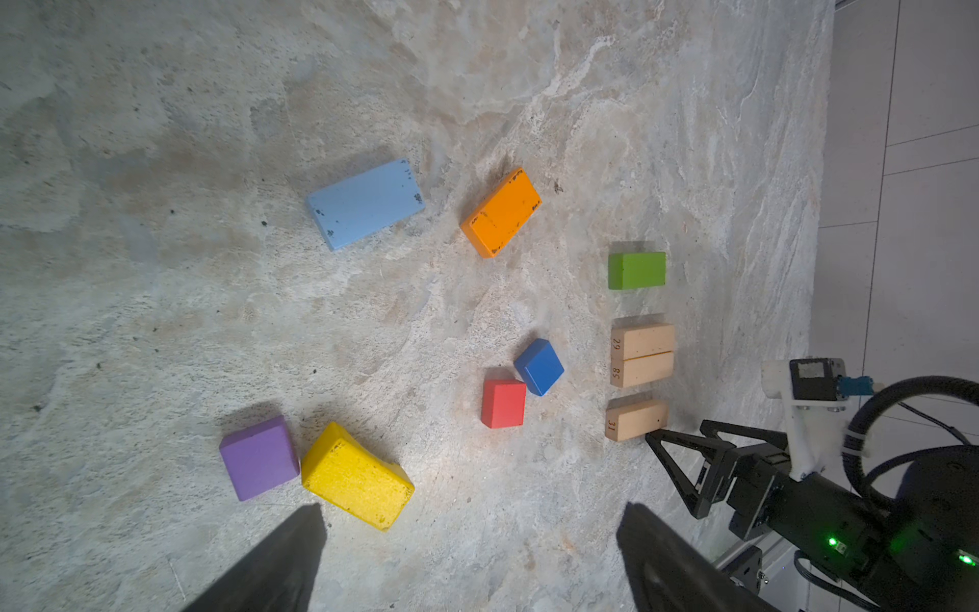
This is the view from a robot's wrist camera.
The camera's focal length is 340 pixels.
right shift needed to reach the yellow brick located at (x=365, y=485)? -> no
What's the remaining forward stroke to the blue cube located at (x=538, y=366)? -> 16.0 cm
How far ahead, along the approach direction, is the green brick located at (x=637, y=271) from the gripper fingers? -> 23.2 cm
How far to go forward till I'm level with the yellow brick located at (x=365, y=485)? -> 7.4 cm
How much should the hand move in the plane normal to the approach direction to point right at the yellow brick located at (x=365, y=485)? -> left 5.8 cm; down 7.4 cm
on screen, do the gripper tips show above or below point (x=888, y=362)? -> below
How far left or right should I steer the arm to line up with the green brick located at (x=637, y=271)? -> right 15.3 cm
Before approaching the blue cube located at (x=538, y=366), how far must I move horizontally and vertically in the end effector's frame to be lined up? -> right 5.4 cm; down 5.6 cm
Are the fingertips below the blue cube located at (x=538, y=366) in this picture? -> yes
